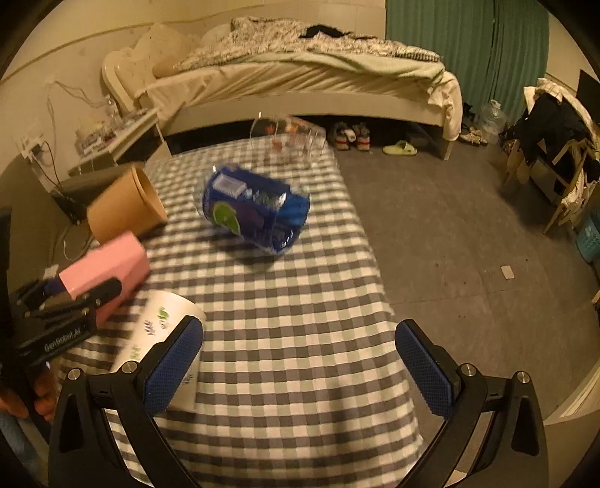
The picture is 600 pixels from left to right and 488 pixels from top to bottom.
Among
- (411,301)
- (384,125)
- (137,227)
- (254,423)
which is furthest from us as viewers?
(384,125)

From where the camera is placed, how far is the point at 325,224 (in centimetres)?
25.2

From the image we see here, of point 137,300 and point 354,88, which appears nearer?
point 137,300

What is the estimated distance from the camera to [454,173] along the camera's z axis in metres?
1.179

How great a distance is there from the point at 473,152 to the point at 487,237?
40.96 inches

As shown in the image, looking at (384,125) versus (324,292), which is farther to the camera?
(384,125)

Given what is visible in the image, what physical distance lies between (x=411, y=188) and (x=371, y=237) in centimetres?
44.2

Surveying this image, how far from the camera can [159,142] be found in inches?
41.51

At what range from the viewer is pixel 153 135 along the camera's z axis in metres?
1.017

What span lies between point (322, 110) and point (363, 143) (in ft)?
1.149

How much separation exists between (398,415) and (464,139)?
220.0 cm

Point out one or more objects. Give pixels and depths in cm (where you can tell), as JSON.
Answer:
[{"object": "pink cup", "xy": [109, 270], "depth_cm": 16.1}, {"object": "white printed cup", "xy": [162, 335]}]

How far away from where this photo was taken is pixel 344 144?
127.3 cm

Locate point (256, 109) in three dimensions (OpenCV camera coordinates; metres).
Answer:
(-0.234, -0.769, 1.058)

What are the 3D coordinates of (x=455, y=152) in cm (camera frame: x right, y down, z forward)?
(119.1, -76.2, 135.6)

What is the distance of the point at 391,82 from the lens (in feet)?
2.988

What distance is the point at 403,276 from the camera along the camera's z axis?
0.785 meters

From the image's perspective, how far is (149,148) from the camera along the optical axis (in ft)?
3.318
